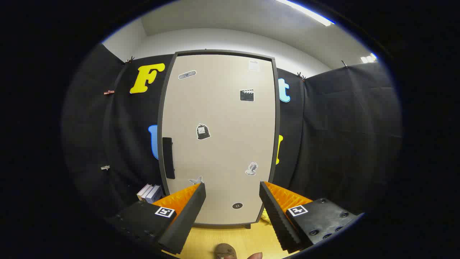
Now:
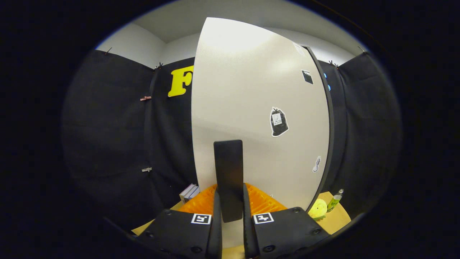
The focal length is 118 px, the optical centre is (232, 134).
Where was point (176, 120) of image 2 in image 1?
[133, 118]
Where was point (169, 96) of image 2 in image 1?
[131, 93]
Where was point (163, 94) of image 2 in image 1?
[125, 89]
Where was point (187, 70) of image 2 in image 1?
[153, 67]
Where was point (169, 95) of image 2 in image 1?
[130, 91]
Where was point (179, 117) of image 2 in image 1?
[135, 116]
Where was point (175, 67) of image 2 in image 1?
[144, 63]
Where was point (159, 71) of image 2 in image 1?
[128, 65]
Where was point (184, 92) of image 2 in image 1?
[145, 91]
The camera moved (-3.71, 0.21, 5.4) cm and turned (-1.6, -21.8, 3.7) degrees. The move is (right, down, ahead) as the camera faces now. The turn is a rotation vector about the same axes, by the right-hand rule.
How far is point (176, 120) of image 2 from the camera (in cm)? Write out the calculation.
In image 1: (133, 118)
Lens distortion: too large to triangulate
Depth ~ 86.6 cm
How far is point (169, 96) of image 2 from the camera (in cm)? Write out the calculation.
In image 1: (131, 93)
Lens distortion: too large to triangulate
Depth ~ 86.9 cm
